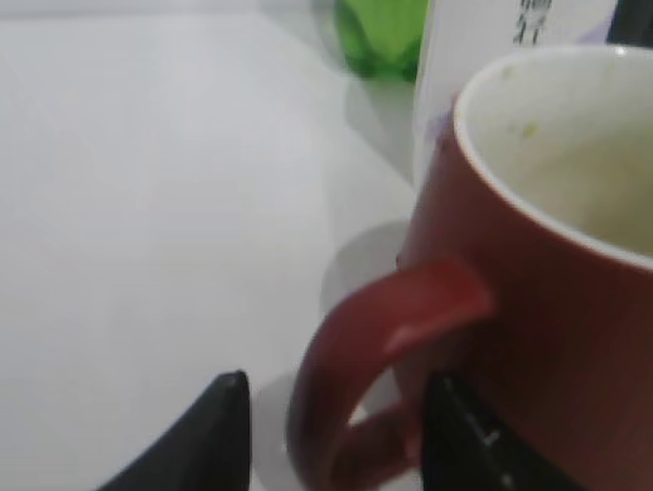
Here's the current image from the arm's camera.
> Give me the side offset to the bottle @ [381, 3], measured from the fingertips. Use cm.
2.3 cm right
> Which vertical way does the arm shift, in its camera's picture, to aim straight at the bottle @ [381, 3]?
up
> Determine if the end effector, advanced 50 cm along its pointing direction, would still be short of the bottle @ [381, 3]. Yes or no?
no
